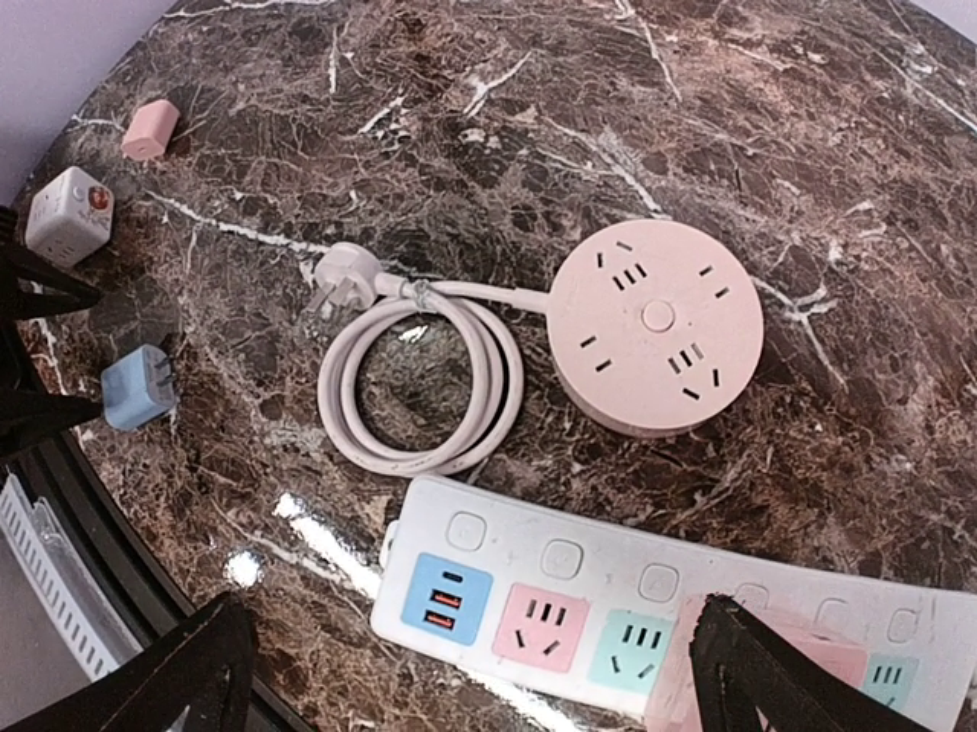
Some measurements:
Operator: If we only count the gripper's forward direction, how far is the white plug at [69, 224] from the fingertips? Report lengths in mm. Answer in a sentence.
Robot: Moving straight along its axis, the tool tip reaches the level of the white plug at [69, 224] after 264 mm.
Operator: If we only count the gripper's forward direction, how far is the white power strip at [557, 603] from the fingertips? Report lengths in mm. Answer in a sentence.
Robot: Moving straight along its axis, the tool tip reaches the level of the white power strip at [557, 603] after 75 mm.
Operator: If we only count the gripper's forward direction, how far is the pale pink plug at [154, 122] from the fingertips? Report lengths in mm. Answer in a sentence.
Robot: Moving straight along its axis, the tool tip reaches the level of the pale pink plug at [154, 122] after 335 mm.
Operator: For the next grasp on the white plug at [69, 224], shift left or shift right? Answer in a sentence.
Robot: From the hand's current position, the white plug at [69, 224] is to the left.
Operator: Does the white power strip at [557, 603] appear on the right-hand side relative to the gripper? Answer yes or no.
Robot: yes
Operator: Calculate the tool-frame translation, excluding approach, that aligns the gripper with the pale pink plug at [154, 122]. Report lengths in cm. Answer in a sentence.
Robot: To center the pale pink plug at [154, 122] on the tool axis, the gripper moves 26.6 cm left and 12.1 cm up.
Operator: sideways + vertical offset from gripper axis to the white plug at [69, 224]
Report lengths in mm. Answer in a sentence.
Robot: The alignment correction needed for the white plug at [69, 224] in the gripper's frame is 314 mm left and 53 mm up.
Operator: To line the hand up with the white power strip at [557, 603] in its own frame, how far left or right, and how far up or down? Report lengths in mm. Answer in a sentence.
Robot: In the gripper frame, pointing the fingers straight at the white power strip at [557, 603] calls for a shift of 34 mm right and 85 mm down.
